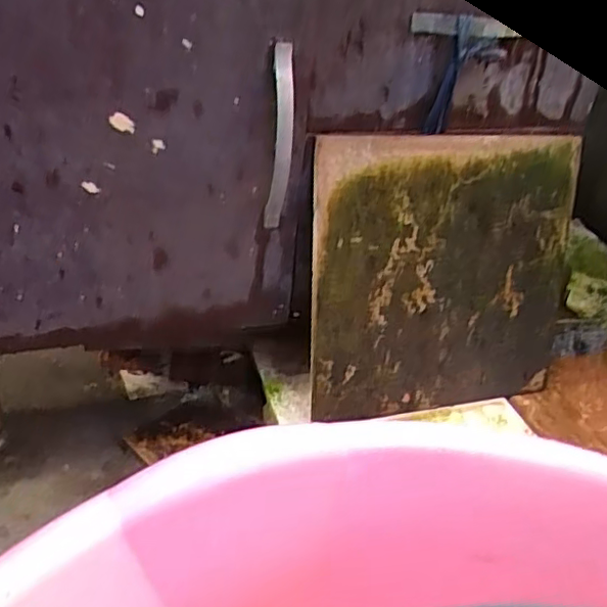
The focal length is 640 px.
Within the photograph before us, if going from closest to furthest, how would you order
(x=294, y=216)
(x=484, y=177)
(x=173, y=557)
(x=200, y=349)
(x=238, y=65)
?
1. (x=173, y=557)
2. (x=238, y=65)
3. (x=294, y=216)
4. (x=484, y=177)
5. (x=200, y=349)

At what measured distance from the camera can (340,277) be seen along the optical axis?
637 mm

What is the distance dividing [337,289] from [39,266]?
0.905 ft

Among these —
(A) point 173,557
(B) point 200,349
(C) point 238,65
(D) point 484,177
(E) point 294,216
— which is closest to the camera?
(A) point 173,557

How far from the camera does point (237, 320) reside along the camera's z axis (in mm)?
663

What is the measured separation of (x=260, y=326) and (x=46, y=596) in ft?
1.26

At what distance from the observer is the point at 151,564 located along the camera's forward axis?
0.37 meters

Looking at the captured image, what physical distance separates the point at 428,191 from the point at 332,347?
187mm

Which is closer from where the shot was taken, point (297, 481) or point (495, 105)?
point (297, 481)

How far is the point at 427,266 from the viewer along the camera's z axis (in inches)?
26.77

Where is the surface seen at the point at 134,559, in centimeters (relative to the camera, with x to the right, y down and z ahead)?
(-9.4, 14.3, 35.9)

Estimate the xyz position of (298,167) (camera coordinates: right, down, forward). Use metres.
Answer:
(-0.004, -0.124, 0.584)

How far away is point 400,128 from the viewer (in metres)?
0.63

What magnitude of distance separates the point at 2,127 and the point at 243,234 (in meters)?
0.22

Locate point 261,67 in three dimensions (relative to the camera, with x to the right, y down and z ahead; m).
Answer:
(-0.034, -0.190, 0.519)

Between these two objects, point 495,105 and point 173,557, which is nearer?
point 173,557

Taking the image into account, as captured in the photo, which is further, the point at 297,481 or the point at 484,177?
the point at 484,177

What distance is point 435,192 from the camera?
2.173ft

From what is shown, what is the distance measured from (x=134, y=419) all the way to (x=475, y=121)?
0.49m

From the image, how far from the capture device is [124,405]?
2.432 feet

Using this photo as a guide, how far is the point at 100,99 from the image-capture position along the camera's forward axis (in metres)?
0.49

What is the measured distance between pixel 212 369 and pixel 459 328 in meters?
0.30

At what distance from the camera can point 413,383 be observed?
28.01 inches
